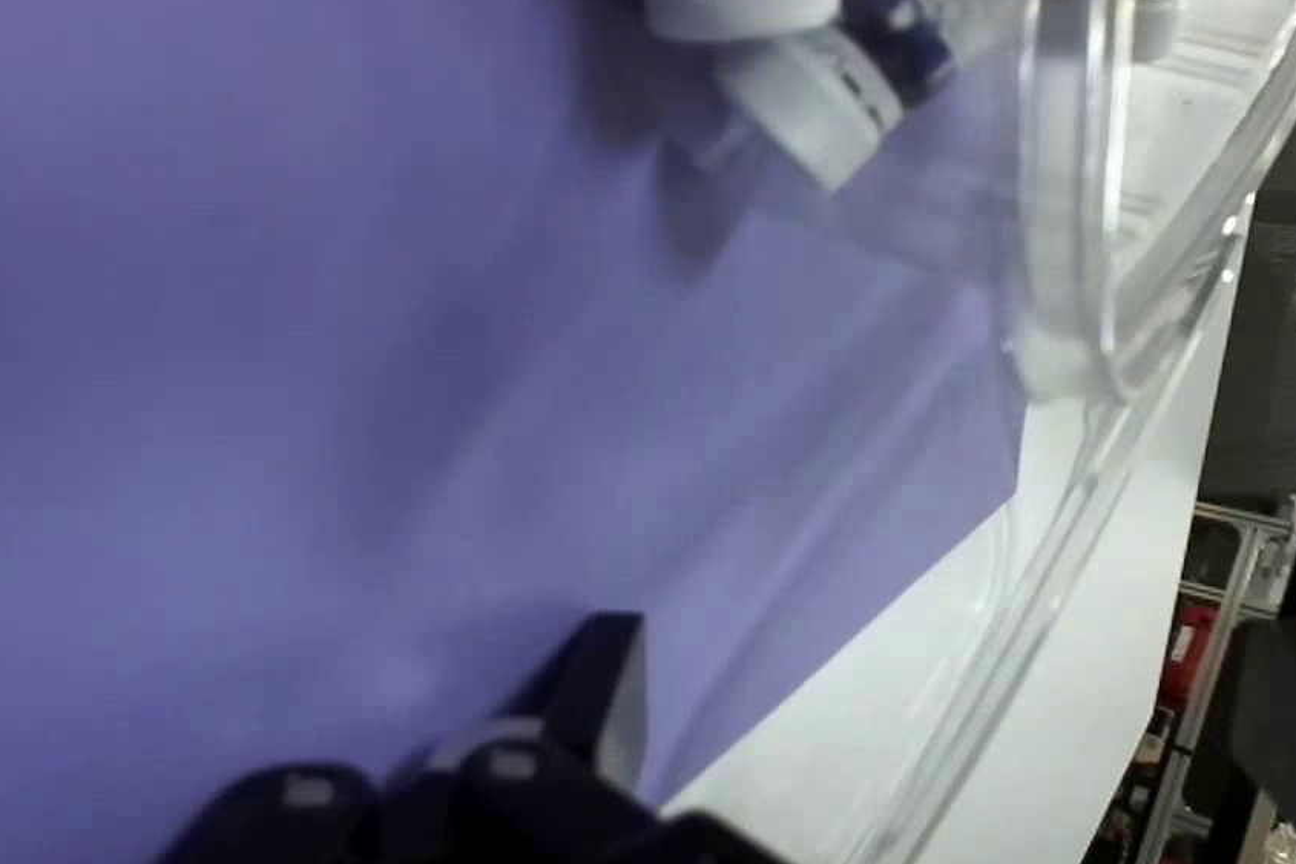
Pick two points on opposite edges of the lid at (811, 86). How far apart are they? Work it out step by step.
Actual size ≈ 1.3 cm
Endpoints: (768, 134), (853, 41)
Size in pixels = √((853 − 768)² + (134 − 41)²) = 126 px
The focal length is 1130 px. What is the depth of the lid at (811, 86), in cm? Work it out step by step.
Depth = focal length × actual size / size in pixels = 1130 × 1.3 / 126 = 11.7 cm
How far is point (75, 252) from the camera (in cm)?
8.5
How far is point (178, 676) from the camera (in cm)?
10.1
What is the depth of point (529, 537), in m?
0.139
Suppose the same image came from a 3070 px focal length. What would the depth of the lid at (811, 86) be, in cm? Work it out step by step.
Depth = focal length × actual size / size in pixels = 3070 × 1.3 / 126 = 31.7 cm
